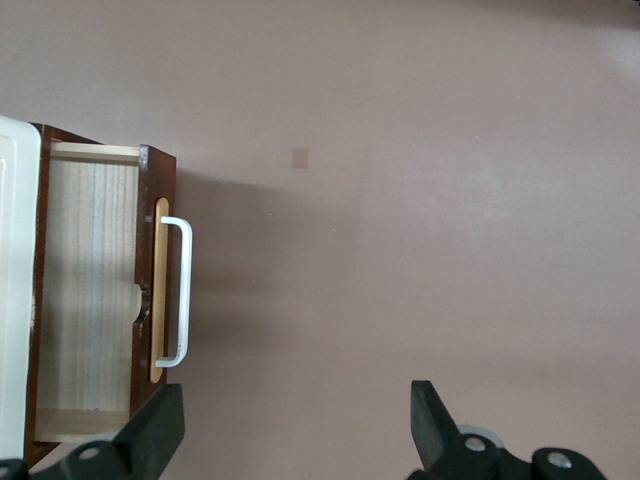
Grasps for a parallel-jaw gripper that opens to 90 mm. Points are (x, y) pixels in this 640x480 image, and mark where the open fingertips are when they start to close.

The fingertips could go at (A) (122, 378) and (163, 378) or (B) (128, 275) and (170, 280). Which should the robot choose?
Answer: B

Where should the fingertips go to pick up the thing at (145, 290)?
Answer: [[132, 275], [167, 278]]

